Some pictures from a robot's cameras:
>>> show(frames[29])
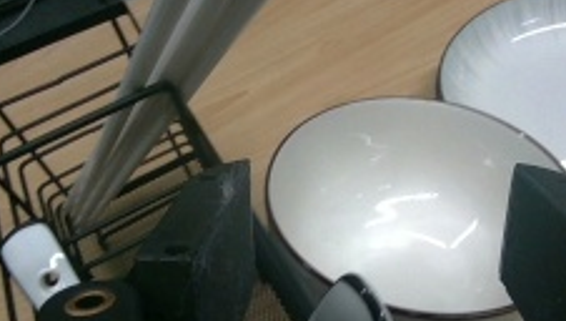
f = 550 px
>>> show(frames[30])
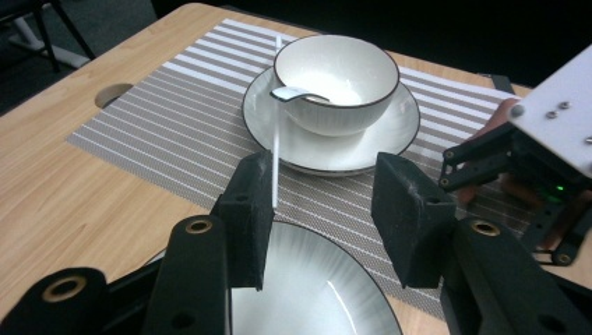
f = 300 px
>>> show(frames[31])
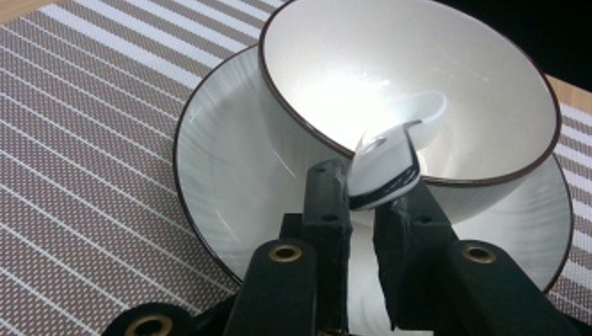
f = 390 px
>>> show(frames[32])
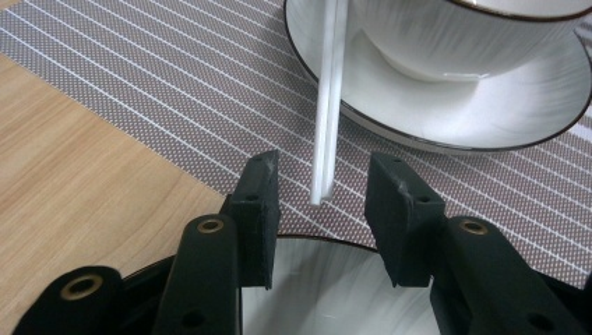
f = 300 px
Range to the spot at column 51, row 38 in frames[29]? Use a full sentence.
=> From the lens, the spot at column 51, row 38 in frames[29] is about 247 mm away.
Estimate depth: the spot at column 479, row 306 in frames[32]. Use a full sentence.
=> The distance between the camera and the spot at column 479, row 306 in frames[32] comes out to 52 mm.
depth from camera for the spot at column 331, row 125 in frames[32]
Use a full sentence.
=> The z-distance from the camera to the spot at column 331, row 125 in frames[32] is 110 mm.
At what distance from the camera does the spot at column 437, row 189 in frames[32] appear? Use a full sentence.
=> The scene depth at the spot at column 437, row 189 in frames[32] is 160 mm.
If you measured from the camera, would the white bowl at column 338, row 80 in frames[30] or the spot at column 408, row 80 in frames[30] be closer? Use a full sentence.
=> Comparing the white bowl at column 338, row 80 in frames[30] and the spot at column 408, row 80 in frames[30], the smaller distance from the camera belongs to the white bowl at column 338, row 80 in frames[30].
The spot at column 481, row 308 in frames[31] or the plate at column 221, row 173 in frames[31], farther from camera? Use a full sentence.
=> Of the two, the spot at column 481, row 308 in frames[31] and the plate at column 221, row 173 in frames[31], the farther is the plate at column 221, row 173 in frames[31].
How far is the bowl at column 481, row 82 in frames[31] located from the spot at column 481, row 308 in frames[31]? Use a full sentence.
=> The 3D distance between the bowl at column 481, row 82 in frames[31] and the spot at column 481, row 308 in frames[31] comes to 140 mm.
